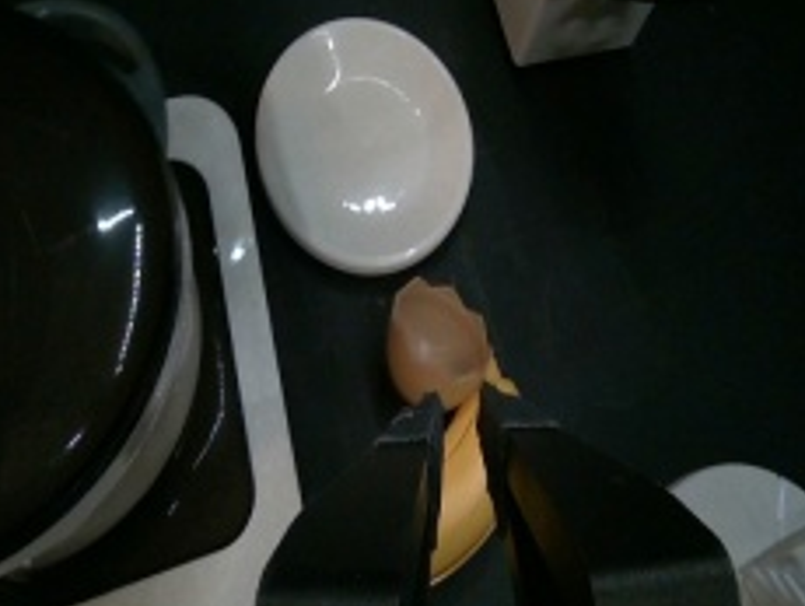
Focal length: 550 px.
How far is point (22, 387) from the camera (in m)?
0.123
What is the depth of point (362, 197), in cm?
24.7
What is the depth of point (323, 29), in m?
0.260
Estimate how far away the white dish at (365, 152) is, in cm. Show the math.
Real span ≈ 9.7 cm
Opposite edges: (257, 147), (470, 147)
Span in pixels = 470 − 257 = 213 px
Distance from the camera = focal length × real span ÷ span in pixels = 550 × 9.7 ÷ 213 = 25.0 cm
